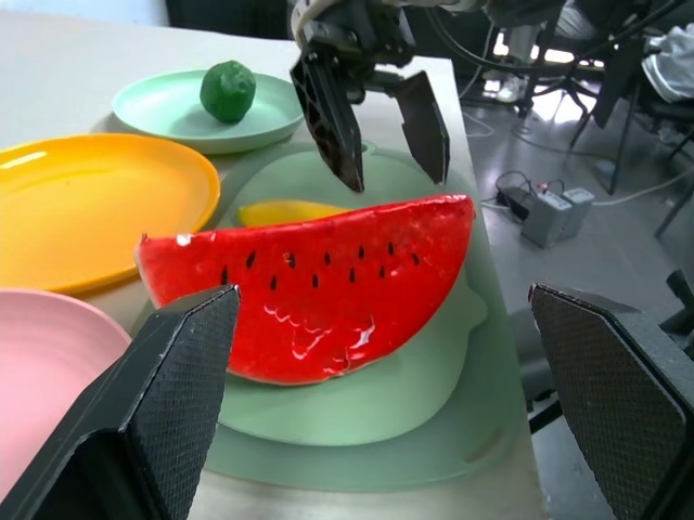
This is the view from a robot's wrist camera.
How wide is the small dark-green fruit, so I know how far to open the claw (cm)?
5.3 cm.
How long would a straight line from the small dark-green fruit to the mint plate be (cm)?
9.0 cm.
